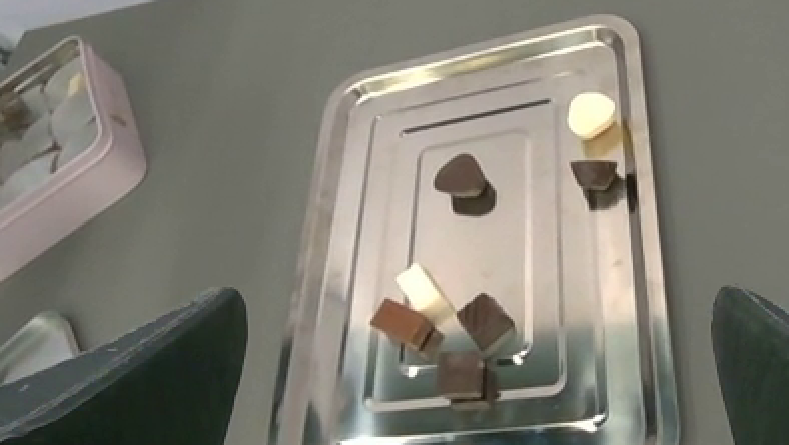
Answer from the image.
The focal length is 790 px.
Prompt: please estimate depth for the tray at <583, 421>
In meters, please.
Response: 0.442 meters

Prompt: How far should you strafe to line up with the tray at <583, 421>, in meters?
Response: right: 0.053 meters

